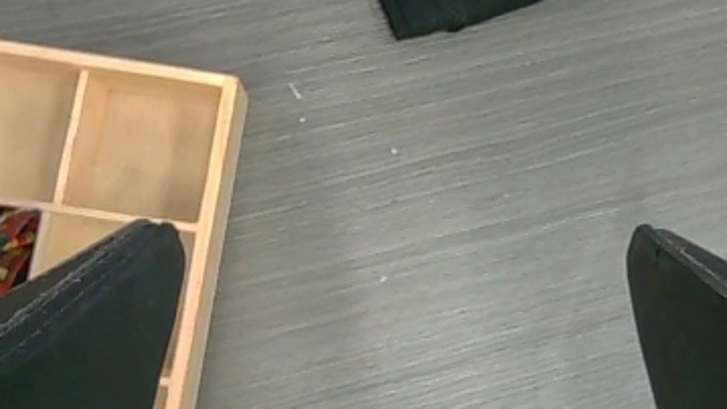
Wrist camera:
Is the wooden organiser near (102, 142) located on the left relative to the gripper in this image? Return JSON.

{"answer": true}

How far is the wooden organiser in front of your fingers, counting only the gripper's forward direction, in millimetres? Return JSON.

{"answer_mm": 203}

